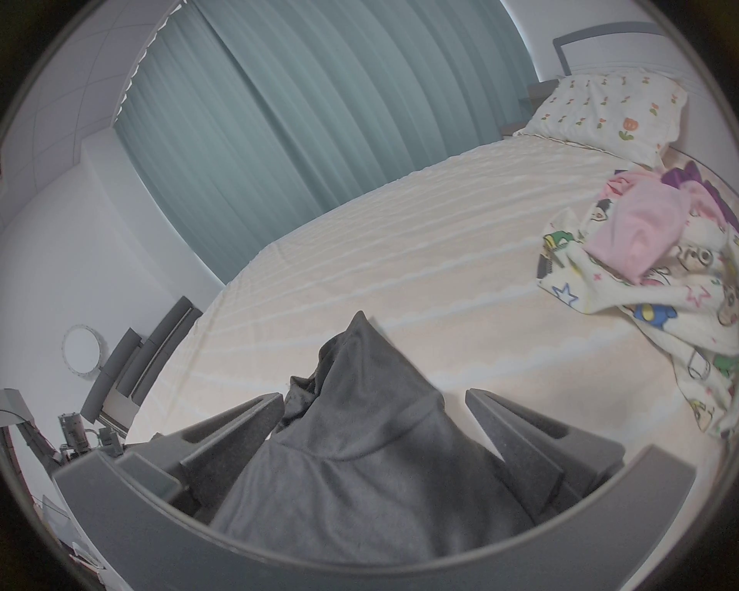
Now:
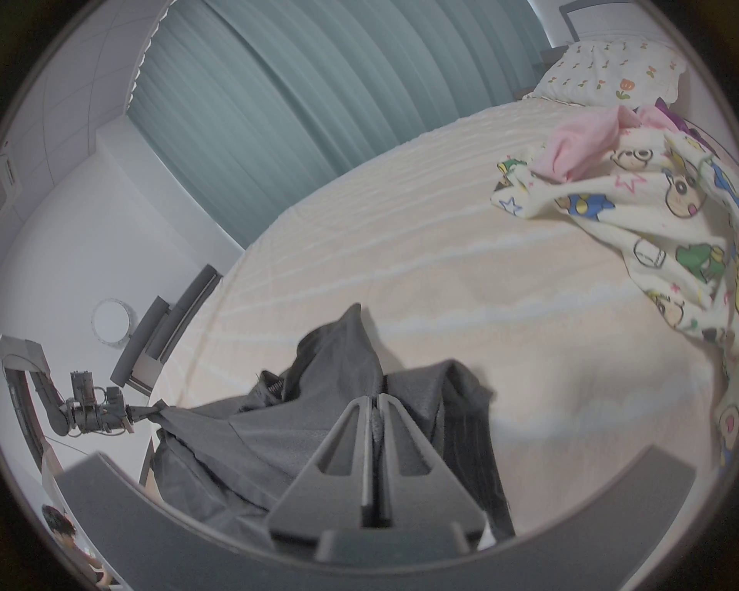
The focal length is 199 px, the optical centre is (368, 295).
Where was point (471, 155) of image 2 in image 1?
[486, 206]
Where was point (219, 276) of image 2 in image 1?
[196, 310]
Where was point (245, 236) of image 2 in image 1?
[225, 270]
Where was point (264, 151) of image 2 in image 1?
[248, 182]
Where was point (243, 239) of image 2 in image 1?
[223, 273]
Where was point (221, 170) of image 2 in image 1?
[202, 198]
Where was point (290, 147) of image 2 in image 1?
[275, 179]
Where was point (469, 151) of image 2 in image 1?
[481, 200]
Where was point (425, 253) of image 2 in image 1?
[473, 359]
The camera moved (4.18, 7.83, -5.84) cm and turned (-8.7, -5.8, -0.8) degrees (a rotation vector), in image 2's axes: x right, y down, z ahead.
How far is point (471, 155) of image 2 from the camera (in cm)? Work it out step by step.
Same point in image 1: (486, 206)
Lens distortion: too large to triangulate
Depth by eye ≈ 32.7 cm
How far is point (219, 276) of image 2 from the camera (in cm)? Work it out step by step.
Same point in image 1: (196, 310)
Lens distortion: too large to triangulate
Depth by eye ≈ 195.6 cm
